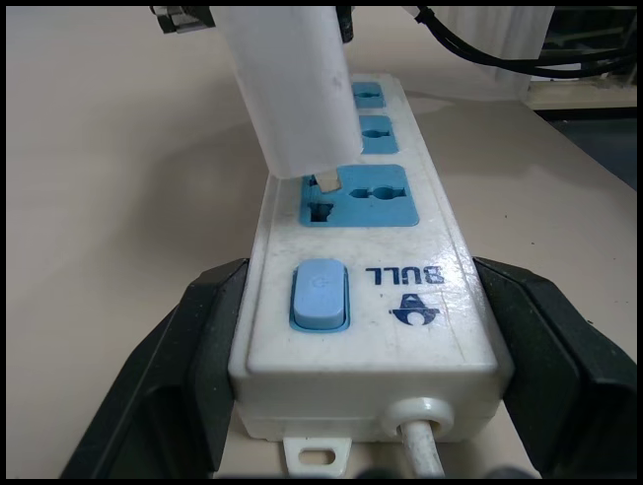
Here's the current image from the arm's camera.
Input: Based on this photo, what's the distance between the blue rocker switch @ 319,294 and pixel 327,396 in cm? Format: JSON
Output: {"estimate_cm": 2.1}
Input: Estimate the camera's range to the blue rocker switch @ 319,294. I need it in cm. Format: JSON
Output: {"estimate_cm": 8.4}
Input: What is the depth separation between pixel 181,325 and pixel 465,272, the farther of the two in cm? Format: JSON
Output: {"estimate_cm": 2.1}
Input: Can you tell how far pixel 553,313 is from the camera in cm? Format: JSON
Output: {"estimate_cm": 6.9}
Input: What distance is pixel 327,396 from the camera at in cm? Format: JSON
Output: {"estimate_cm": 8.0}
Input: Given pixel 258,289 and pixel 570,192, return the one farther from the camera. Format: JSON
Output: {"estimate": "pixel 570,192"}
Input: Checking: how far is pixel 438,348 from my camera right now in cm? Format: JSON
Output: {"estimate_cm": 7.7}
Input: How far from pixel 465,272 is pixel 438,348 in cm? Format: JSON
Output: {"estimate_cm": 2.3}
